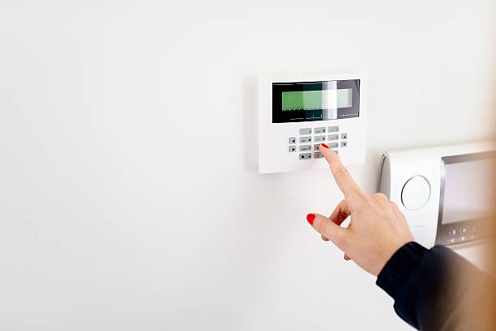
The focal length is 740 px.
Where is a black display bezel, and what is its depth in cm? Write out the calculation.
Position in the image: (468, 223)
Edge pixels: (457, 243), (463, 154)
Span in pixels = sqrt((463 - 457)^2 + (243 - 154)^2) = 89 px
Physical span ≈ 13.5 cm
Depth = focal length * physical span / span in pixels = 740 * 13.5 / 89 = 112.2 cm
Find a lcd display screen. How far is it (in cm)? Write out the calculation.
Position in the image: (315, 100)
Edge pixels: (272, 103), (359, 97)
Span in pixels = sqrt((359 - 272)^2 + (103 - 97)^2) = 87 px
Physical span ≈ 11.6 cm
Depth = focal length * physical span / span in pixels = 740 * 11.6 / 87 = 98.7 cm
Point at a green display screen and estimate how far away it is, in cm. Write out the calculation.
Position in the image: (317, 99)
Edge pixels: (282, 101), (351, 98)
Span in pixels = sqrt((351 - 282)^2 + (101 - 98)^2) = 69 px
Physical span ≈ 9.2 cm
Depth = focal length * physical span / span in pixels = 740 * 9.2 / 69 = 98.7 cm
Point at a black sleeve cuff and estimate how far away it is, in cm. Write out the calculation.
Position in the image: (400, 267)
Edge pixels: (382, 289), (419, 244)
Span in pixels = sqrt((419 - 382)^2 + (289 - 244)^2) = 58 px
Physical span ≈ 6.4 cm
Depth = focal length * physical span / span in pixels = 740 * 6.4 / 58 = 81.7 cm
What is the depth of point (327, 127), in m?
1.00
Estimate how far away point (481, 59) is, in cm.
110.8
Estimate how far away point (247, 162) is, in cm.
100.3
